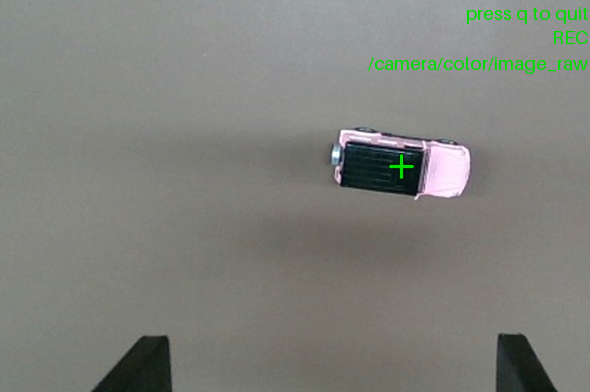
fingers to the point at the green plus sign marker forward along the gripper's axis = 32.9 cm.
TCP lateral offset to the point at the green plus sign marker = Right by 3.8 cm.
